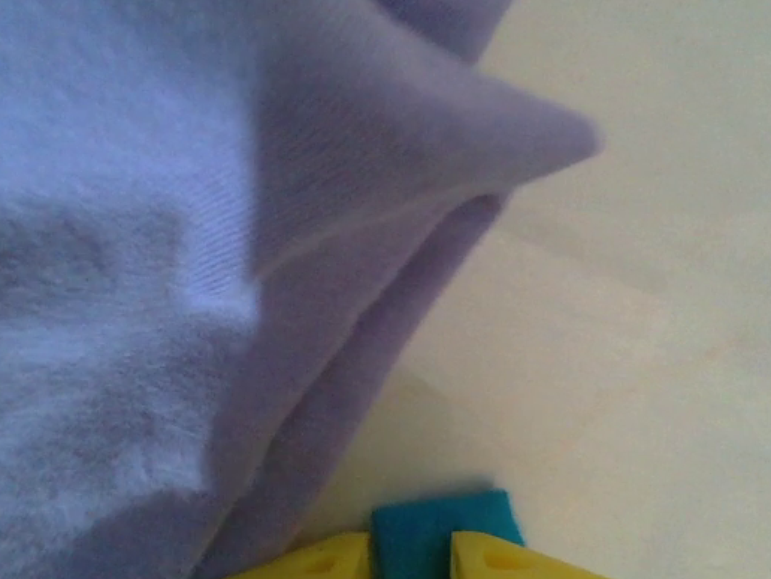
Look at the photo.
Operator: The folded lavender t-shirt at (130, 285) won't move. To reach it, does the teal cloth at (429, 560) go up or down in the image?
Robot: Up.
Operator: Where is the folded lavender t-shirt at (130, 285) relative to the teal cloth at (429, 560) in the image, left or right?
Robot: Left.
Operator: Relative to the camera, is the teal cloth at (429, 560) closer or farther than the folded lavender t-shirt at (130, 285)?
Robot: Farther.
